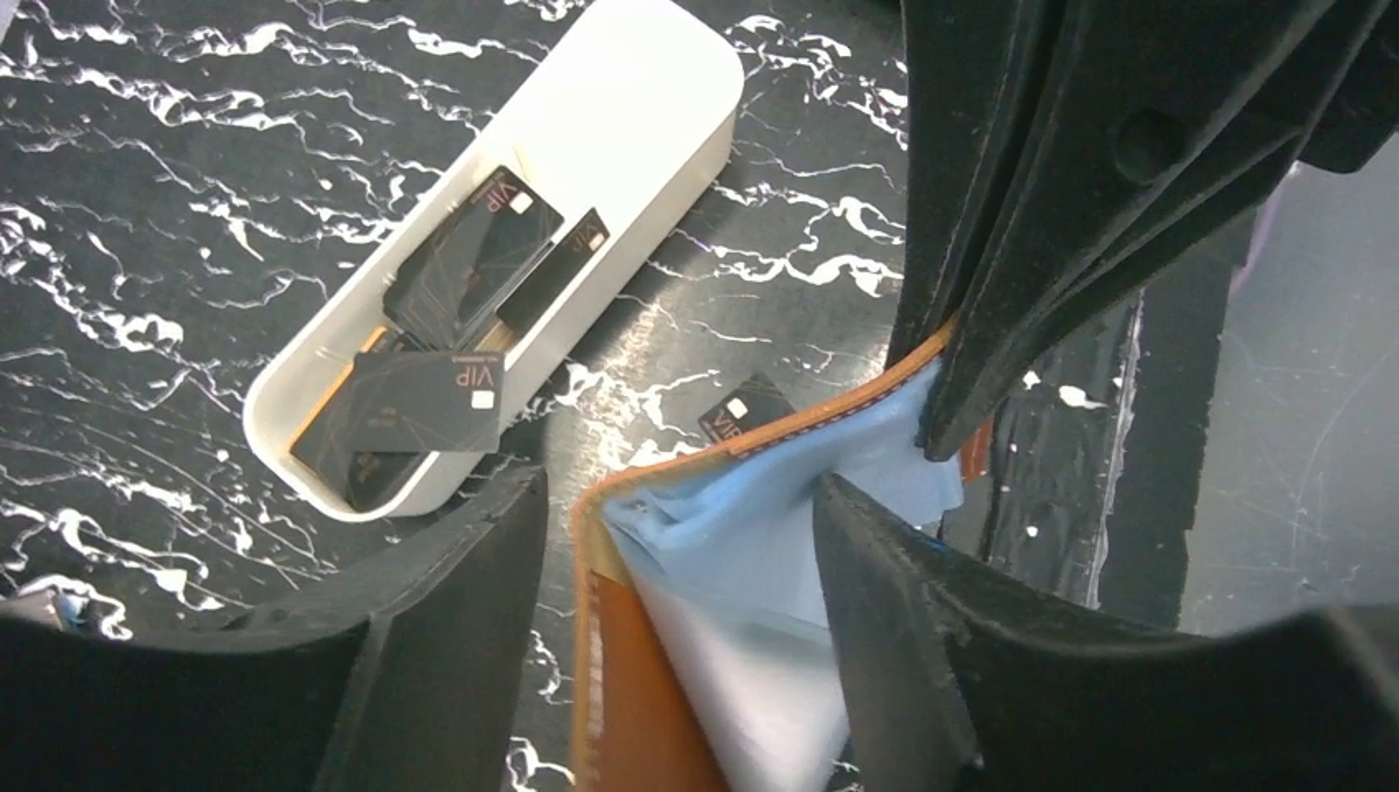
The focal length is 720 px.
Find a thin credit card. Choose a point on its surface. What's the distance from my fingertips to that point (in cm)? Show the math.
Where the fingertips would meet: at (675, 487), depth ~ 14.9 cm
Thin credit card: at (479, 251), depth ~ 40.5 cm
Ahead = object depth - fingertip depth = 40.5 - 14.9 = 25.6 cm
Right of the fingertips ~ -11.6 cm
Down from the fingertips ~ -10.4 cm
Total distance = sqrt(ahead**2 + right**2 + down**2) = sqrt(25.6**2 + (-11.6)**2 + (-10.4)**2) = 30.0 cm
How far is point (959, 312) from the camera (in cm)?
12.2
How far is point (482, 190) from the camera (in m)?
0.411
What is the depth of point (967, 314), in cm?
11.9
